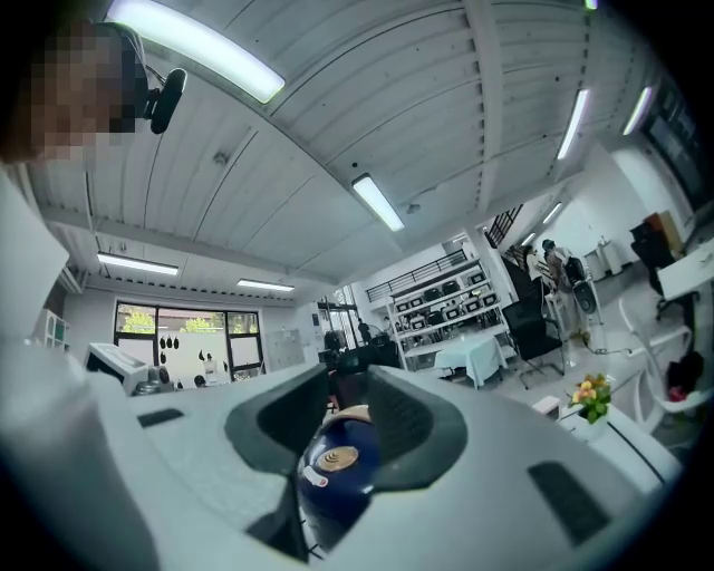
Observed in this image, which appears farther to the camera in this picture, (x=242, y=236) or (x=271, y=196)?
(x=242, y=236)

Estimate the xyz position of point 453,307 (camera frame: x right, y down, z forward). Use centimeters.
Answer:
(187.7, 39.4, 268.9)

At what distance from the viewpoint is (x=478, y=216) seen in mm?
2786

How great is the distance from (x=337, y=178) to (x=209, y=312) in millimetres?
4152

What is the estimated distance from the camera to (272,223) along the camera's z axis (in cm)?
210.5

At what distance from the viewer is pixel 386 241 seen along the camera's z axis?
324.1 centimetres

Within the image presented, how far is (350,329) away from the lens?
210.92 inches

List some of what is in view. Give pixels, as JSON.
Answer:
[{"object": "cooker", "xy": [334, 470]}]

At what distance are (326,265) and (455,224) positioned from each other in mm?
2897

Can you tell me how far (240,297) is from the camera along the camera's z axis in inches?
155.55

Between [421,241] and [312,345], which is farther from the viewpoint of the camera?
[312,345]

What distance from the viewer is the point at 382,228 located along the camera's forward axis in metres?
2.61

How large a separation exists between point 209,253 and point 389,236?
2.94m

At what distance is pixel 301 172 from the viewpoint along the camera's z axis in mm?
1541

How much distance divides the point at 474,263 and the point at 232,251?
423.4 centimetres

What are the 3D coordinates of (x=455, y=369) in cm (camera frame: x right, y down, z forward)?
(159.9, 125.3, 209.0)

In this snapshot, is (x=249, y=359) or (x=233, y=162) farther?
(x=249, y=359)

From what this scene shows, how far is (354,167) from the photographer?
64.57 inches
